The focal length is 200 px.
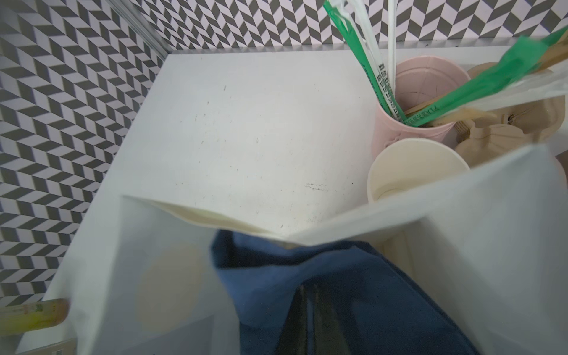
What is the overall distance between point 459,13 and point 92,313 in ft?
2.674

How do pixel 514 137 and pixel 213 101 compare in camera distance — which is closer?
pixel 514 137

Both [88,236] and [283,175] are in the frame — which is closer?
[283,175]

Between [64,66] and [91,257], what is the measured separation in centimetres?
38.6

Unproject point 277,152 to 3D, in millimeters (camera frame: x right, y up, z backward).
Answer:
(-44, 58, -374)

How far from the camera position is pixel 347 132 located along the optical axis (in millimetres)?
352

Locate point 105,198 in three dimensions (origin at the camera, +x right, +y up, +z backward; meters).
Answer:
(-0.446, -0.026, -0.453)

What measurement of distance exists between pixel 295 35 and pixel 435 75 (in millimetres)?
311

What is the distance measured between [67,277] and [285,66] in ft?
2.029

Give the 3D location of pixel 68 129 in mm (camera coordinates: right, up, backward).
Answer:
(-525, 120, -449)

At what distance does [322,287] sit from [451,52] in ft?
1.526

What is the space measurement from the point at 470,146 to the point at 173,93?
62.2 cm

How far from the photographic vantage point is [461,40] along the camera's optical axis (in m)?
0.367

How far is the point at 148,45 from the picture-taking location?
56.3 centimetres

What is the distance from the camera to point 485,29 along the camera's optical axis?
0.344 m

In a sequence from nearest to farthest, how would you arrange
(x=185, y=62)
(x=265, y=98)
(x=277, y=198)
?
(x=277, y=198) → (x=265, y=98) → (x=185, y=62)

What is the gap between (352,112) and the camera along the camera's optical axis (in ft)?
1.190

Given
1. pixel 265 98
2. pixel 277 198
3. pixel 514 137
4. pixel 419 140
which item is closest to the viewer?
pixel 419 140

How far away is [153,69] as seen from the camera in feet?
1.918

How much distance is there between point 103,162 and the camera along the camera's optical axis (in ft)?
1.709

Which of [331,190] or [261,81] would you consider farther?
[261,81]

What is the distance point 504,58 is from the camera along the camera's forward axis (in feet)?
0.343

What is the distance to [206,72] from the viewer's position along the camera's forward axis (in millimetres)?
507
